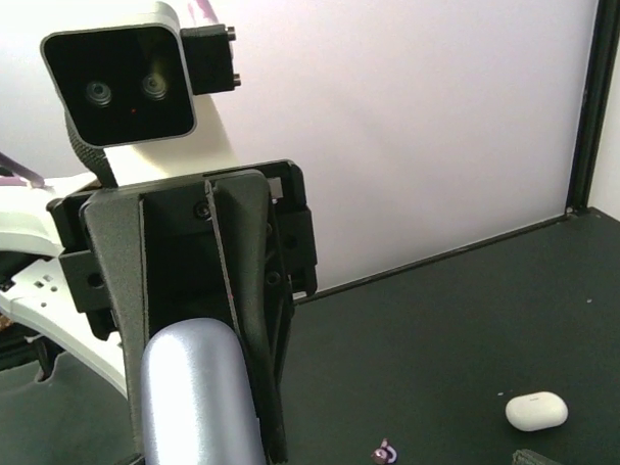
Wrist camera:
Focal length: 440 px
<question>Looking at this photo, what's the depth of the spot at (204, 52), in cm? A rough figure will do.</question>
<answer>16 cm</answer>
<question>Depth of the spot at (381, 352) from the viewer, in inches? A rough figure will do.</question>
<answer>25 in</answer>
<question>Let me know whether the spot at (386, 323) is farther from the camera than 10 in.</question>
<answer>yes</answer>
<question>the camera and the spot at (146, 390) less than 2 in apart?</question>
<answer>no</answer>
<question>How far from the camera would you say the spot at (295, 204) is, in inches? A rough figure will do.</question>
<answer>7 in</answer>
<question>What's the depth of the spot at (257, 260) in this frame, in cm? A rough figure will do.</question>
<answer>15 cm</answer>
